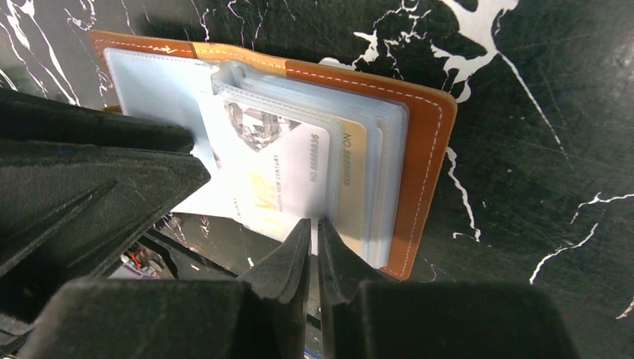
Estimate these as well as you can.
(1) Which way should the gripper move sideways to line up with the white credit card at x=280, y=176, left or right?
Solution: Left.
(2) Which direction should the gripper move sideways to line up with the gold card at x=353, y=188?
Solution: Right.
